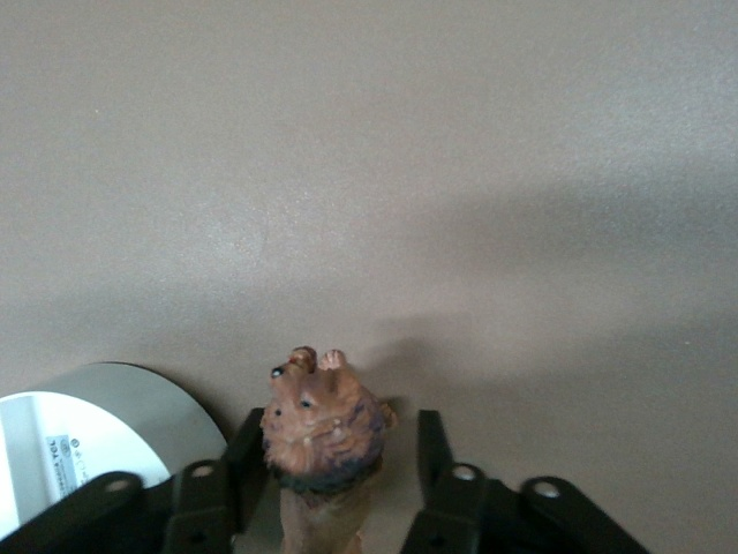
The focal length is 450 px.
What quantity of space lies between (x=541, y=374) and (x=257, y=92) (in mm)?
157

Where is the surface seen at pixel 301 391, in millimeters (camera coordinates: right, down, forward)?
(-18, 29, 116)

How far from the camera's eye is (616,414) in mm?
168

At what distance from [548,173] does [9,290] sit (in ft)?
0.796

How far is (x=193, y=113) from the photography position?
0.602ft

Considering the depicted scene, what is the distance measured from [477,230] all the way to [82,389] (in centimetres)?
16.6

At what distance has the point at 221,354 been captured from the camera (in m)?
0.193

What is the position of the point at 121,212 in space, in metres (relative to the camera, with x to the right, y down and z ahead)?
(-0.110, -0.030, 0.194)

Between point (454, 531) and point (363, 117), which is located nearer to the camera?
point (454, 531)

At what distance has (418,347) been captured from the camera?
0.178 metres

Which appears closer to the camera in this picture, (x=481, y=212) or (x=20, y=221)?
(x=481, y=212)

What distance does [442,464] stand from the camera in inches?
4.84

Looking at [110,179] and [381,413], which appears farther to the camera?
[110,179]

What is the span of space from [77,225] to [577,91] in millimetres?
213

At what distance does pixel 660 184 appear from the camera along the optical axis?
0.157m

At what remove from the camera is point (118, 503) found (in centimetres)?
10.2

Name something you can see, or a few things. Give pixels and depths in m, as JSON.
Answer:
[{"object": "lion statue", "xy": [324, 439], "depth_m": 0.113}]

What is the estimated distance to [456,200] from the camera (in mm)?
170
